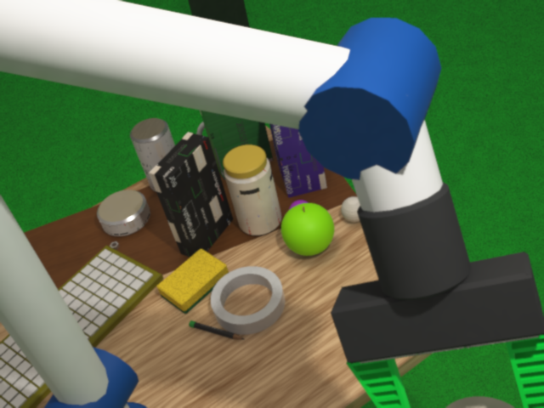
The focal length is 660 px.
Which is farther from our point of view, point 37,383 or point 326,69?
point 37,383

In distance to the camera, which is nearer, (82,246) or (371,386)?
(371,386)

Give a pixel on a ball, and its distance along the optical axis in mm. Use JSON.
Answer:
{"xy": [350, 209], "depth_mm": 1017}

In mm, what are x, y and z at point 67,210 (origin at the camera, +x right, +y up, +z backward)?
(-777, -24, -2513)

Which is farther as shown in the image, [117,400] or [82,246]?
[82,246]

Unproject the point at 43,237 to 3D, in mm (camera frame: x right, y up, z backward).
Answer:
(-395, -58, -1145)

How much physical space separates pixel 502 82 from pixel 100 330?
213.2cm

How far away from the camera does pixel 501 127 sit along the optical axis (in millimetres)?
2425

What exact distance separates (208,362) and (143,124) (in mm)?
438

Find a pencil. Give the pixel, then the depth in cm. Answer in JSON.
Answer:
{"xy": [214, 331], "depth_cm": 92.5}

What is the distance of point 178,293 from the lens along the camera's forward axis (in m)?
0.964

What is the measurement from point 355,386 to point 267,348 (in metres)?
0.133

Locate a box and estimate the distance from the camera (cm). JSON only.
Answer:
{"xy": [192, 194], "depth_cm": 97.8}

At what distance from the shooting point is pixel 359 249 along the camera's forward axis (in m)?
1.000

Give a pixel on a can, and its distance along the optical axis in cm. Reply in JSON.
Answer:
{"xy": [123, 212], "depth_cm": 110.2}

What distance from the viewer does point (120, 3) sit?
410 mm

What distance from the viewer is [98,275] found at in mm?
1031

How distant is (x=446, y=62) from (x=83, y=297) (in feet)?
7.162

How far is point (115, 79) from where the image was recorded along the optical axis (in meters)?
0.409

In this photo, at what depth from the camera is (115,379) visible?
725mm

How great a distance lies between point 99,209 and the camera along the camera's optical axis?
1.119 meters
